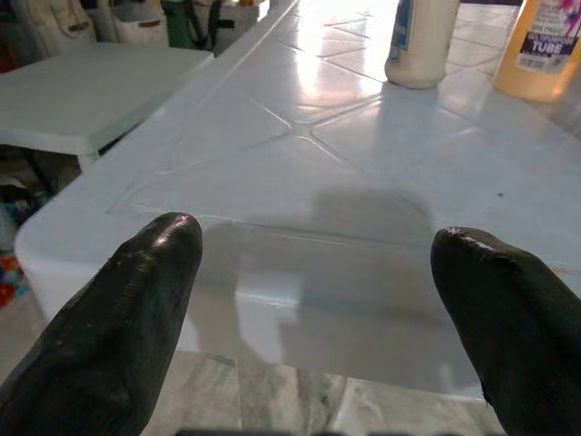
Give me the range from the camera to the point at 348,349.
(A) 0.132 meters
(B) 0.268 meters
=> (A) 0.132 meters
I want to know how far the point at 250,414 is from the camera.
(A) 0.779 meters
(B) 1.151 meters
=> (A) 0.779 meters
In this image, is the point at 234,48 over 0.23 meters away from the camera?
(A) Yes
(B) No
=> (A) Yes
which one is more distant the point at 353,412 or the point at 415,90
(A) the point at 353,412
(B) the point at 415,90
=> (A) the point at 353,412
In this picture, how far from the camera is the point at 484,299?
(A) 0.049 meters
(B) 0.019 meters
(C) 0.031 meters
(D) 0.077 meters
=> (D) 0.077 meters
